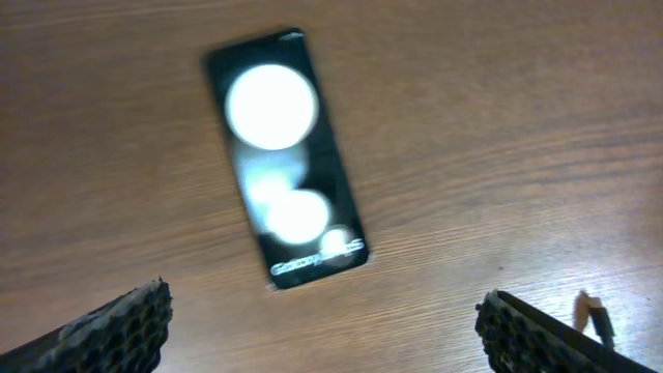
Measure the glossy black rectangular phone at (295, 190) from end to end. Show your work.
True size: about 16.6 cm
Edge pixels: (250, 40), (321, 276)
Apparent size = sqrt((321 - 250)^2 + (276 - 40)^2) = 246 px
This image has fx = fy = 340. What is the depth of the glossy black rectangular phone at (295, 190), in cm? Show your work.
Distance = focal length * true size / apparent size = 340 * 16.6 / 246 = 22.9 cm
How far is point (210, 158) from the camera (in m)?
0.23
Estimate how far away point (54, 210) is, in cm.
22.1
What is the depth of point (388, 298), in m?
0.23
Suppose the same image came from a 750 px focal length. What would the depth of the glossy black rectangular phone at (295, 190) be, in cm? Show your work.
Distance = focal length * true size / apparent size = 750 * 16.6 / 246 = 50.6 cm
